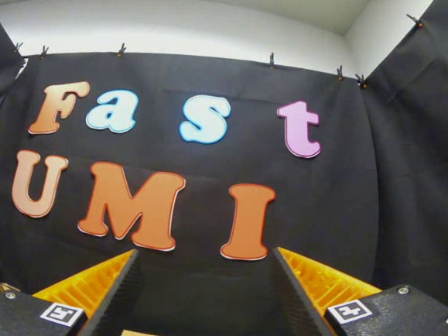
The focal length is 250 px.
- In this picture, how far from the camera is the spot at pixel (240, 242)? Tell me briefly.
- Looks like 0.855 metres.
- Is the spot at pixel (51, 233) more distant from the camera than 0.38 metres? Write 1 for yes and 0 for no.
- 1
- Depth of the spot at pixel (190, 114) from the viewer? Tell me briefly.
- Roughly 1.016 metres from the viewpoint.
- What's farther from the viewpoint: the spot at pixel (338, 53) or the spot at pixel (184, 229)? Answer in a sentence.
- The more distant is the spot at pixel (338, 53).
